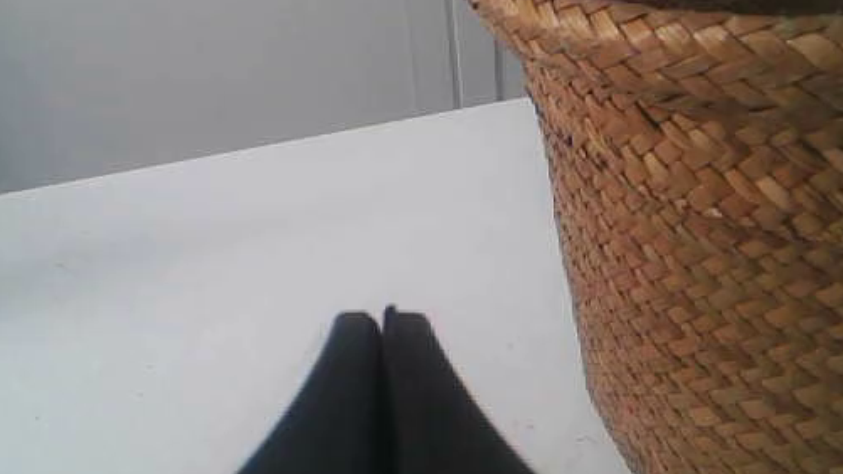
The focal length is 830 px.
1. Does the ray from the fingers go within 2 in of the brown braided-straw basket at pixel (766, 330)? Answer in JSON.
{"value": false}
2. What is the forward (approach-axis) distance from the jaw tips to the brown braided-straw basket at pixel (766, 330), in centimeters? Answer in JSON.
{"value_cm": 7.5}
